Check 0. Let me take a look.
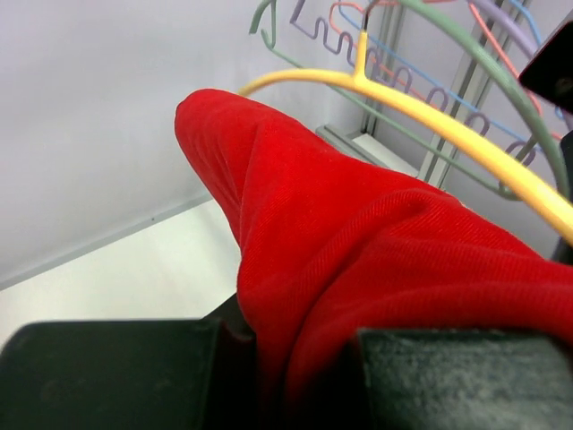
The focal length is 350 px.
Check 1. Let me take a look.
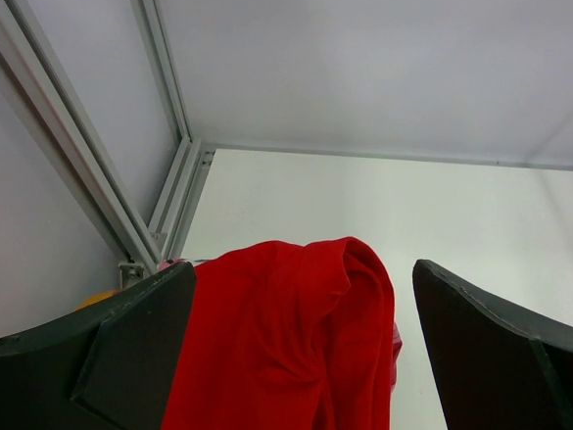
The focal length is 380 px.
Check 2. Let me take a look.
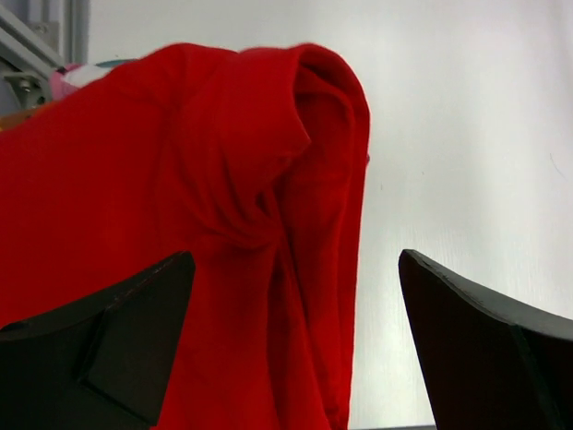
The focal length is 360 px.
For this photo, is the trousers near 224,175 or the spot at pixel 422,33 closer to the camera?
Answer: trousers near 224,175
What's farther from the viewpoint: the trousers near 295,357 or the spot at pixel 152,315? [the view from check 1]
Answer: trousers near 295,357
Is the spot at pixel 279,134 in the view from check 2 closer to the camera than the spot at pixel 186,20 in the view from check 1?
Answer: Yes.
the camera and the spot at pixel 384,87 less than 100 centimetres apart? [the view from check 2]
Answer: Yes.
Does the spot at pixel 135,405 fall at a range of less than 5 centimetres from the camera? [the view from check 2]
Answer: No.
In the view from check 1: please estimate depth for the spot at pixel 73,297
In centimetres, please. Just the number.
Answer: 43.6
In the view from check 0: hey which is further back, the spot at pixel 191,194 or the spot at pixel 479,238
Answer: spot at pixel 191,194
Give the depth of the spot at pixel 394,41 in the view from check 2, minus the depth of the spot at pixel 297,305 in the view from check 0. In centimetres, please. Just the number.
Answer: 37.4
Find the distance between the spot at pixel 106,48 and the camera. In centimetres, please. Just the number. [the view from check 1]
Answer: 49.0
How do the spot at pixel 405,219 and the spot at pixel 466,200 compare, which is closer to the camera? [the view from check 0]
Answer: spot at pixel 405,219
